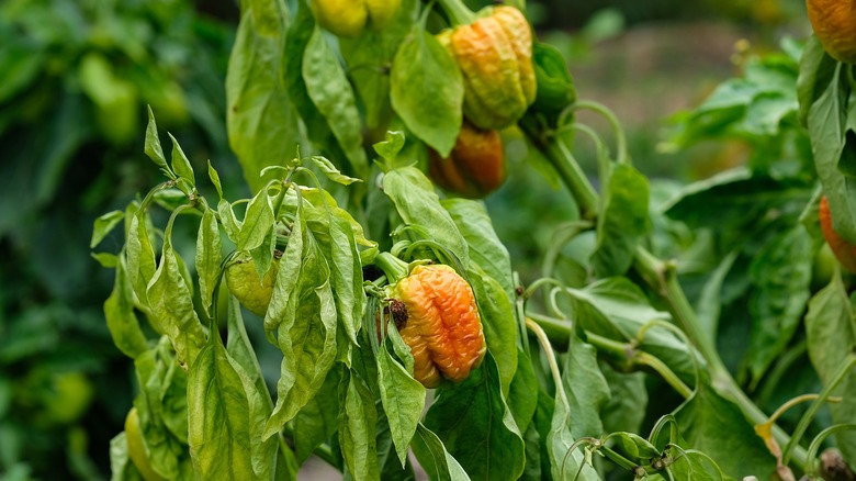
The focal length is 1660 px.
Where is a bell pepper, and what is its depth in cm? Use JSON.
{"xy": [470, 163], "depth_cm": 124.0}
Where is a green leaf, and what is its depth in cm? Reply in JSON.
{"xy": [302, 323], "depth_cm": 93.7}
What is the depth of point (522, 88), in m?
1.212
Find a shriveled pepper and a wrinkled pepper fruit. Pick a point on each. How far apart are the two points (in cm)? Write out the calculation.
Shriveled pepper: pixel (436, 321), depth ~ 96.9 cm
Wrinkled pepper fruit: pixel (494, 66), depth ~ 118.0 cm
Gap across the image ~ 17.6 cm
Depth gap = 118.0 - 96.9 = 21.1 cm
Distance = sqrt(gap across the image**2 + depth gap**2) = sqrt(17.6**2 + 21.1**2) = 27.5 cm
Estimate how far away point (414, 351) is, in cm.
97.9
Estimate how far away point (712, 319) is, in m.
1.430
